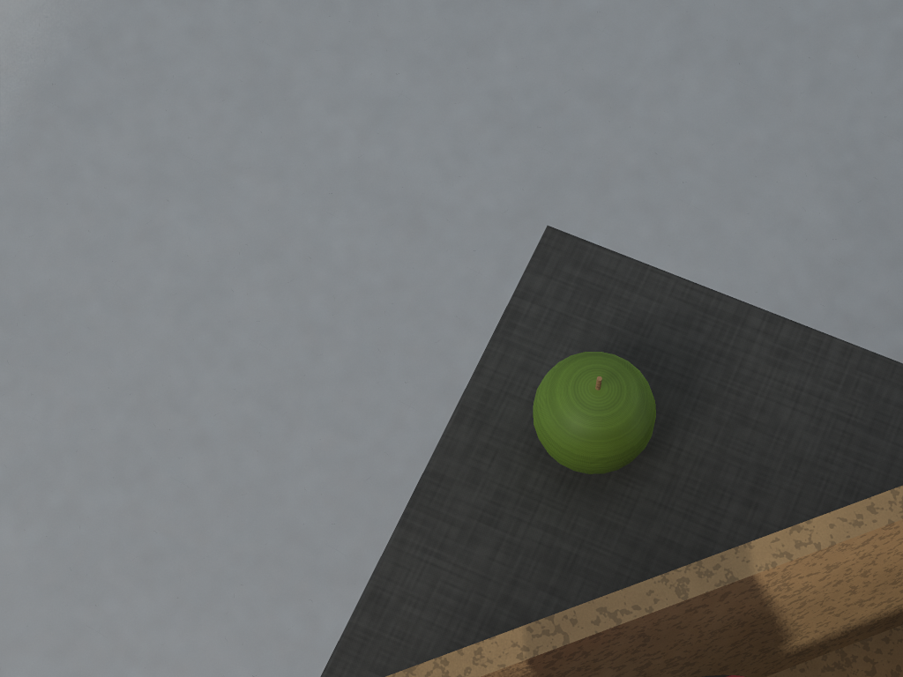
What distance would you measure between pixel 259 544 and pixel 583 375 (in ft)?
2.66

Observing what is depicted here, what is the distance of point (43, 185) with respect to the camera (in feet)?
6.14

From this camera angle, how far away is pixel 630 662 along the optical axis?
32.25 inches

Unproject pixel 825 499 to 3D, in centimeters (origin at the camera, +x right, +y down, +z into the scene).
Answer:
(18.5, 7.9, 97.4)

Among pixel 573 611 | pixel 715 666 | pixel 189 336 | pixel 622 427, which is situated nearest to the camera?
pixel 573 611

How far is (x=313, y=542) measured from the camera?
1706mm

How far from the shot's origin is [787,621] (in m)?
0.86

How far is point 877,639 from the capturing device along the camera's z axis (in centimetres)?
93.8

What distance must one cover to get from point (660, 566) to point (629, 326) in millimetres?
132

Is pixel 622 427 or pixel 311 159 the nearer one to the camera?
pixel 622 427

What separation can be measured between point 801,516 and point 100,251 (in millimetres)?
1016

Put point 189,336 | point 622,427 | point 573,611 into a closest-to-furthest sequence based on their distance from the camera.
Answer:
point 573,611 < point 622,427 < point 189,336

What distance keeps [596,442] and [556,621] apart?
0.603 ft

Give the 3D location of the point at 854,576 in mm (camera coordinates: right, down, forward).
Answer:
(170, 101, 835)

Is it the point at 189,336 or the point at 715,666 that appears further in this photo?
the point at 189,336

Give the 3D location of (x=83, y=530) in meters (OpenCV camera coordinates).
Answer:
(-0.319, 0.166, 1.712)

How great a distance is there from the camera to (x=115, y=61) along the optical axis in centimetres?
193.8

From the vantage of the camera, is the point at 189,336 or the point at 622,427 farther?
the point at 189,336

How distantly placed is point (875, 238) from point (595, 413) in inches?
38.38

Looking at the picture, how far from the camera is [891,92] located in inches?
75.61

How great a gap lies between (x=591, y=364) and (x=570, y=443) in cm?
4.0

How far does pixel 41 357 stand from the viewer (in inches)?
70.42

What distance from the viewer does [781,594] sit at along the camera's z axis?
0.82 metres
